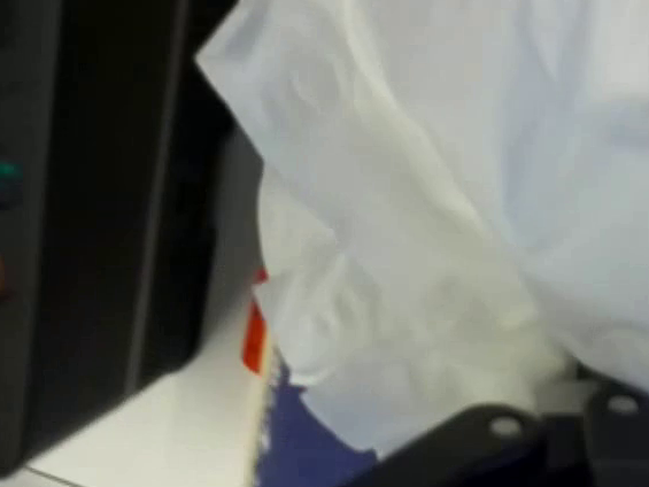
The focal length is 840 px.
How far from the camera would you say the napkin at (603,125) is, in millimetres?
130 mm
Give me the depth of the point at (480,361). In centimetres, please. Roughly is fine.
15 cm
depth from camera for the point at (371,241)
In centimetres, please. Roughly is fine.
15 cm
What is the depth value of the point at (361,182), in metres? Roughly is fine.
0.15 m
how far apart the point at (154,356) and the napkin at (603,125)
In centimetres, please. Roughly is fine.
14 cm
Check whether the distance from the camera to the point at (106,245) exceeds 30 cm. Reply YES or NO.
NO
